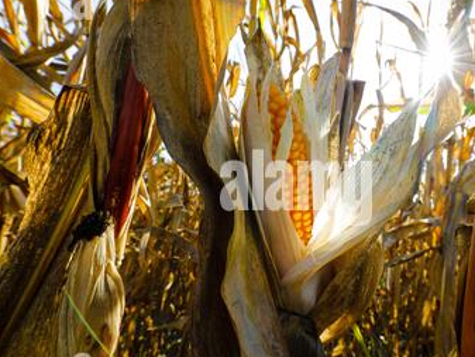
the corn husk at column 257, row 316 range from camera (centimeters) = 52.5
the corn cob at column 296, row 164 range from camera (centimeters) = 62.8
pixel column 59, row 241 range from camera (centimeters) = 67.0
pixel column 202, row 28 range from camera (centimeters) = 58.9
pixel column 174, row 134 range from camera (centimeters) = 56.9
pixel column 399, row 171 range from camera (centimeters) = 63.5
